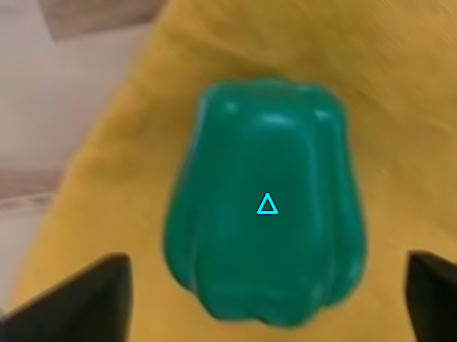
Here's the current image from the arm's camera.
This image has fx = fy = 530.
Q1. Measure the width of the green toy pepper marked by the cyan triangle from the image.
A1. 4.2 centimeters

